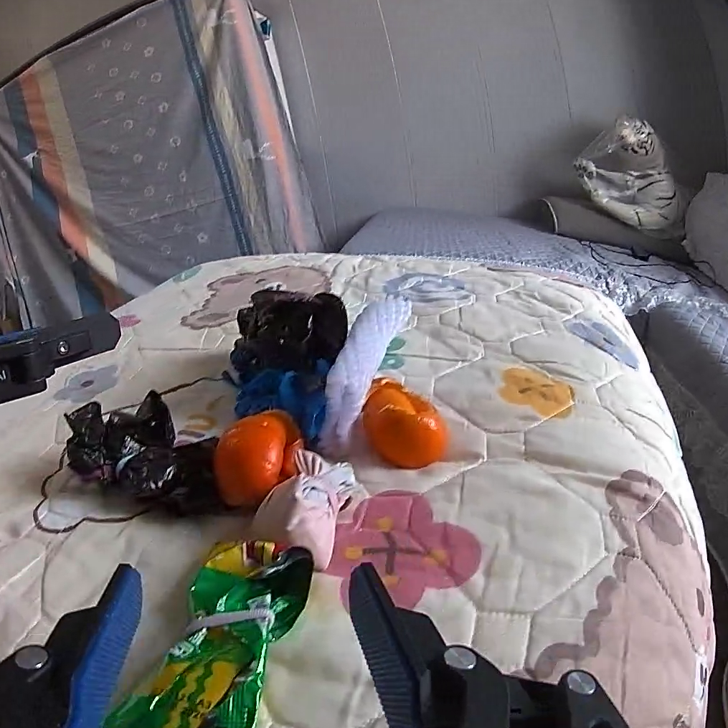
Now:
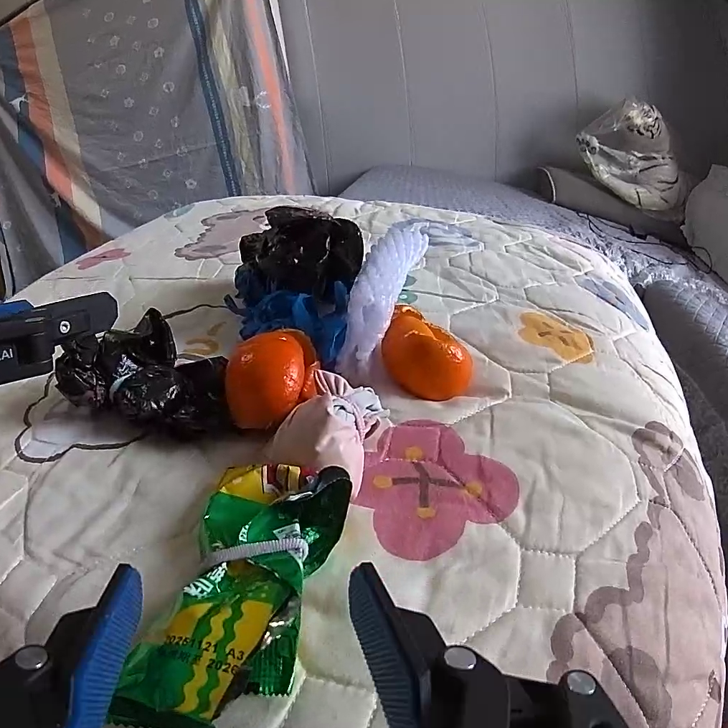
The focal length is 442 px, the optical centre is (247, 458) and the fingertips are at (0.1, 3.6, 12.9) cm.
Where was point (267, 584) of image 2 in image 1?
[236, 648]
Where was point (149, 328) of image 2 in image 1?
[150, 411]
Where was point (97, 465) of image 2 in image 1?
[105, 537]
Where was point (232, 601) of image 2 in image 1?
[206, 661]
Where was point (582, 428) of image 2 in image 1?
[552, 487]
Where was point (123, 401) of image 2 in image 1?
[126, 480]
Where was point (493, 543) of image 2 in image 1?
[450, 607]
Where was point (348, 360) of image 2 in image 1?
[329, 436]
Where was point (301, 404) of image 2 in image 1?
[281, 483]
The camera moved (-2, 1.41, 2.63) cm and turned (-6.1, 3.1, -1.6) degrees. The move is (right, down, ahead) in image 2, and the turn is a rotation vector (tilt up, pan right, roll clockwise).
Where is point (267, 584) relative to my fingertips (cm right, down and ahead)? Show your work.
Same point in image 1: (236, 648)
Lens distortion: small
Without the rotation = (236, 648) rotated by (6.1, -3.1, 1.6) degrees = (208, 594)
Parallax in x = 208 - 267 = -59 px
Pixels from centre = 208 - 247 = -39 px
Depth = (focal length * move right - pixels from centre * move ahead) / parallax = (442 * (-2) - (-39) * 2.63) / (-59) = (-884 - (-102.57)) / (-59) = -781.43 / (-59) = 13.2 cm
Right of the camera = (x - centre x) * depth / focal length = (267 - 247) * 13.2 / 442 = 0.6 cm
Down from the camera = (y - centre y) * depth / focal length = (584 - 458) * 13.2 / 442 = 3.8 cm
Offset = (right, down, depth) - fingertips = (0.6, 3.8, 13.2) - (0.1, 3.6, 12.9) = (0.5, 0.2, 0.3) cm
Between the fingers? yes
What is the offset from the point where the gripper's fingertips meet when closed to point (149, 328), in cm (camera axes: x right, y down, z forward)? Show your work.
Same point in image 1: (150, 411)
Lens distortion: too large to triangulate
Estimated depth: about 25.5 cm
Right of the camera: about -5.9 cm
Down from the camera: about -7.9 cm
Offset = (right, down, depth) - fingertips = (-5.9, -7.9, 25.5) - (0.1, 3.6, 12.9) = (-6.0, -11.5, 12.6) cm
Between the fingers? no
